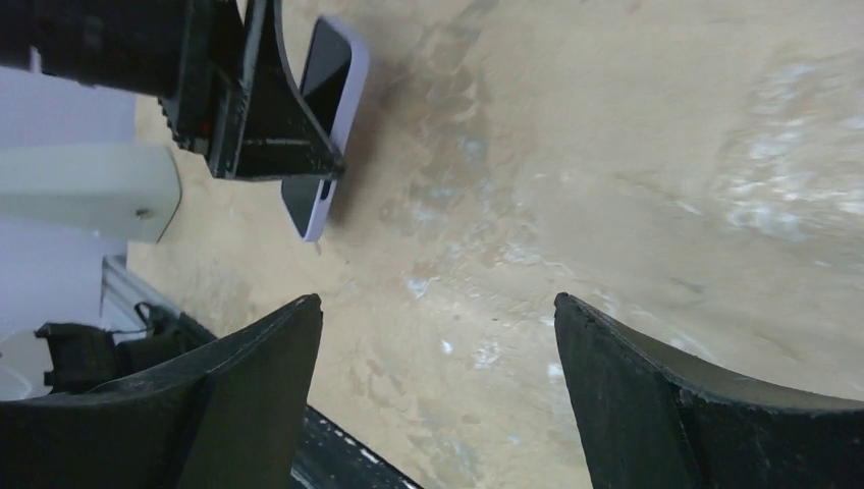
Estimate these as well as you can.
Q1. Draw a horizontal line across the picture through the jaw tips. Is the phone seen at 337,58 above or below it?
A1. above

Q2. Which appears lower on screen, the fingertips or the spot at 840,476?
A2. the spot at 840,476

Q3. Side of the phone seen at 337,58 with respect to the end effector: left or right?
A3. left

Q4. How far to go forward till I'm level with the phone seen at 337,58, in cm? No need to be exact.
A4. 19

